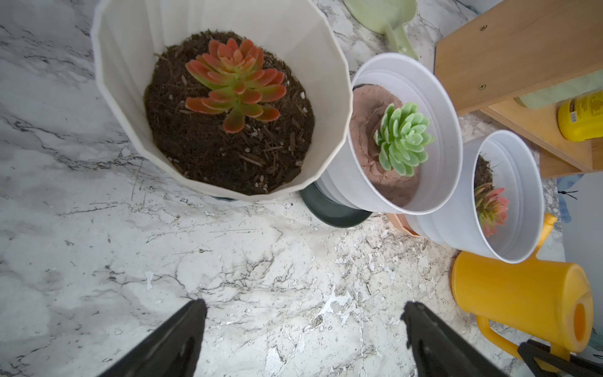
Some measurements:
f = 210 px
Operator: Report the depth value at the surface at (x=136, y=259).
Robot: roughly 19.2 cm
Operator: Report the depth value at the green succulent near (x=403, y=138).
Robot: roughly 18.2 cm
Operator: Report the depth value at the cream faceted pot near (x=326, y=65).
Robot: roughly 16.0 cm
